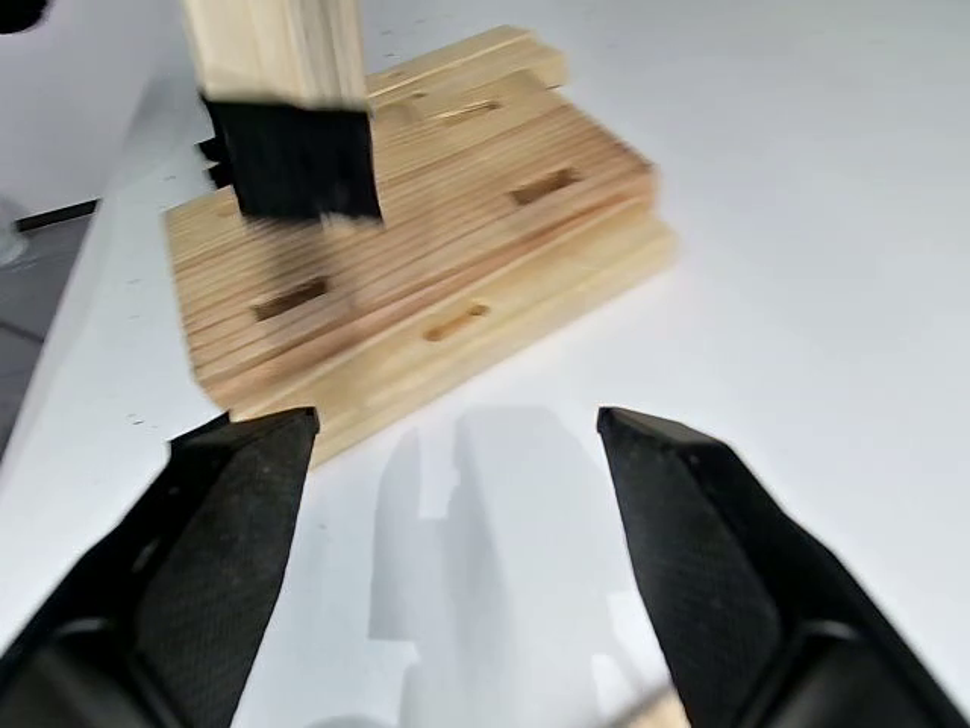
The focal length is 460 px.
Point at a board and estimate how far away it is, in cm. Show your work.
Location: (520, 223)
Endpoints: (192, 357), (599, 126)
Apparent span = √((599 - 192)² + (357 - 126)²) = 468 px
Physical span ≈ 23.2 cm
Depth = focal length · physical span / apparent span = 460 · 23.2 / 468 = 22.8 cm
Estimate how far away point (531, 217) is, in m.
0.218
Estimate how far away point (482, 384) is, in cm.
20.6
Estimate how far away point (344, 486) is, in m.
0.188
